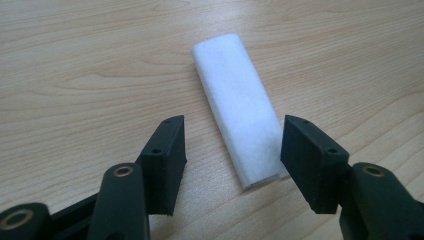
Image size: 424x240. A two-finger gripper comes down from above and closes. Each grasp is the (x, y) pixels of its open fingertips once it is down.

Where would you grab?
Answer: [[193, 118], [277, 97]]

